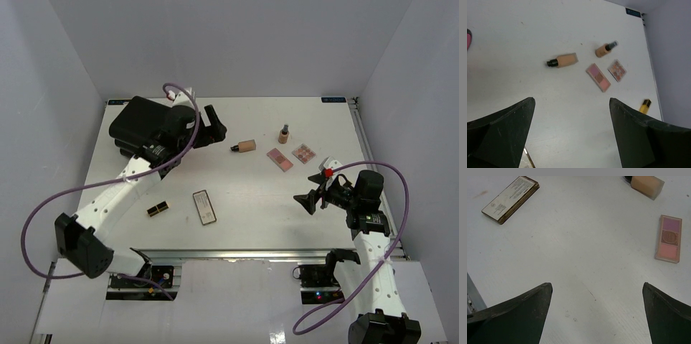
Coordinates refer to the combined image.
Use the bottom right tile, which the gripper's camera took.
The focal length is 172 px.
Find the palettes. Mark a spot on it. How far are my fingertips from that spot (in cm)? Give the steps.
Where the fingertips would meet: pixel (597, 287), depth ≈ 14.9 cm
Palettes: pixel (668, 238), depth ≈ 35.1 cm
Ahead = object depth − fingertip depth = 35.1 − 14.9 = 20.2 cm
Right of the fingertips ≈ 13.8 cm
Down from the fingertips ≈ -7.8 cm
Distance = √(ahead² + right² + down²) = √(20.2² + 13.8² + (-7.8)²) = 25.7 cm
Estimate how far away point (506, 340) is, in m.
0.083
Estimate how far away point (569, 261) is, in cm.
33.2
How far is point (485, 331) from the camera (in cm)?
6.8
